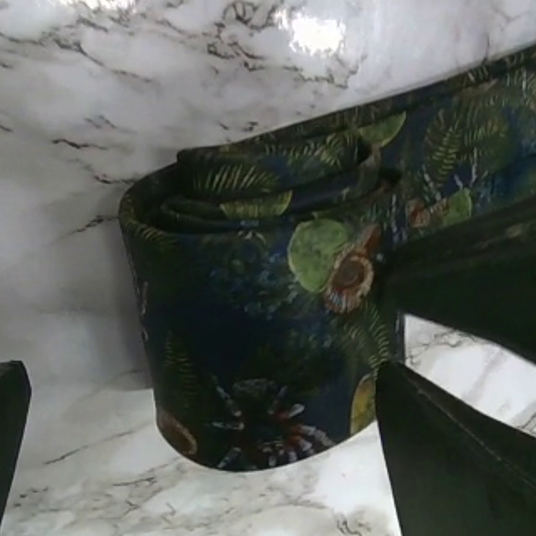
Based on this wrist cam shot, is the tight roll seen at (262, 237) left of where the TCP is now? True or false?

False

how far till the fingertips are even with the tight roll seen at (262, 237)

0.6 in

